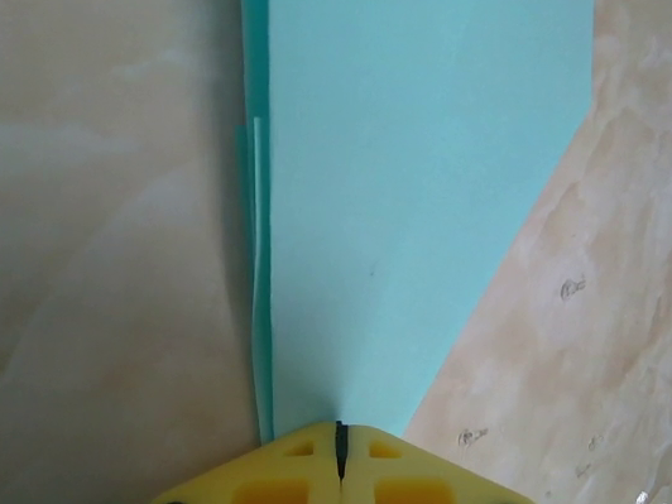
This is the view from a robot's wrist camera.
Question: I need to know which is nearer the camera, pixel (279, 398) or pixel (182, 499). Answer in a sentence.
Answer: Of pixel (279, 398) and pixel (182, 499), the camera is closer to pixel (182, 499).

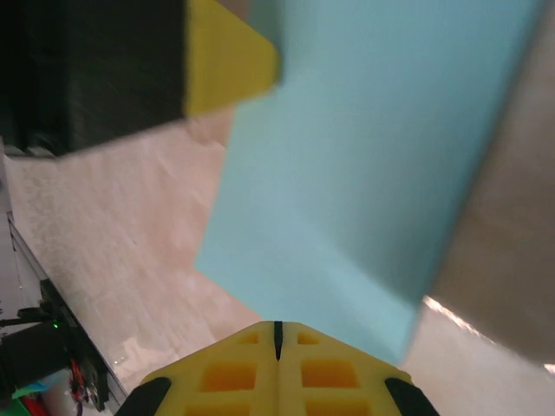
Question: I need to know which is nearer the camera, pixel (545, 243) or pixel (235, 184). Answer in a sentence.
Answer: Of pixel (545, 243) and pixel (235, 184), the camera is closer to pixel (545, 243).

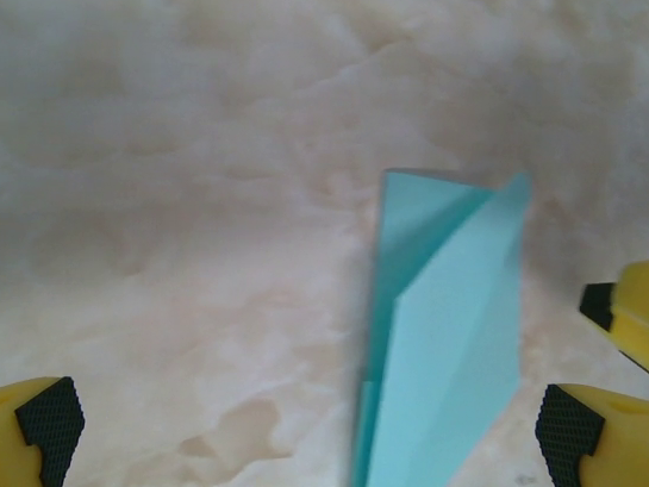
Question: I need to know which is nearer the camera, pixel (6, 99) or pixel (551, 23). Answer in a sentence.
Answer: Of pixel (6, 99) and pixel (551, 23), the camera is closer to pixel (6, 99).

